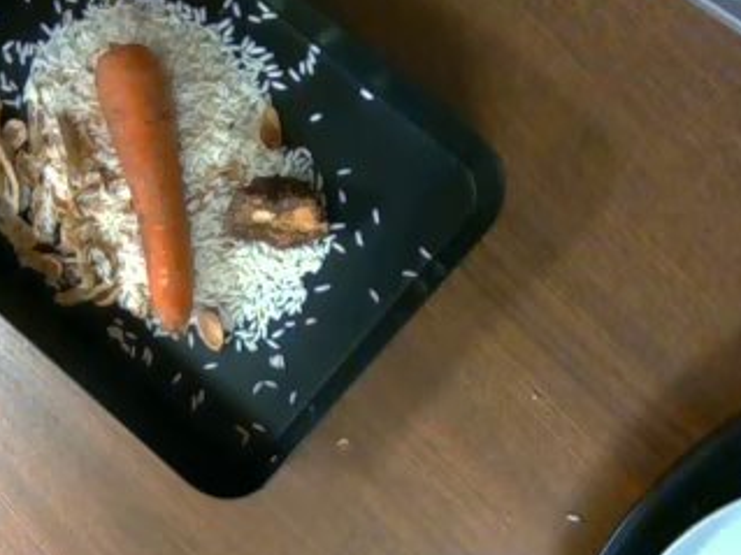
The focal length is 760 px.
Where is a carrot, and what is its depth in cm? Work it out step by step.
Position in the image: (131, 82)
Opposite edges: (122, 45), (190, 317)
Size in pixels = √((190 − 122)² + (317 − 45)²) = 280 px
Real size ≈ 12.0 cm
Distance = focal length × real size ÷ size in pixels = 760 × 12.0 ÷ 280 = 32.6 cm
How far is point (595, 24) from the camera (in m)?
0.300
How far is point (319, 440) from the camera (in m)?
0.358
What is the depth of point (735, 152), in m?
0.295
